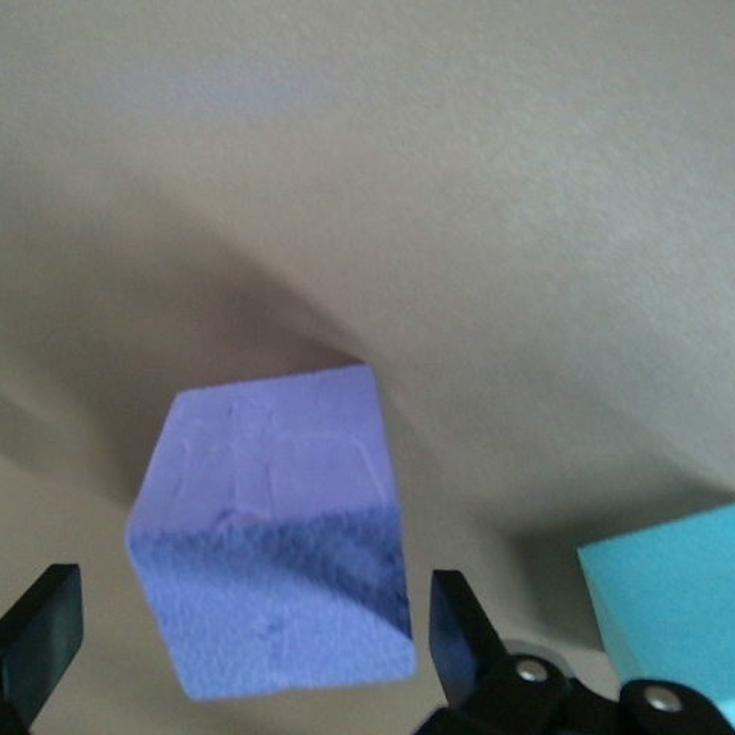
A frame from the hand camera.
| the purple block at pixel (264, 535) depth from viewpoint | 12.3 centimetres. |
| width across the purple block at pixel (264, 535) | 5.7 centimetres. |
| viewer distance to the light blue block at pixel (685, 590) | 17.9 centimetres. |
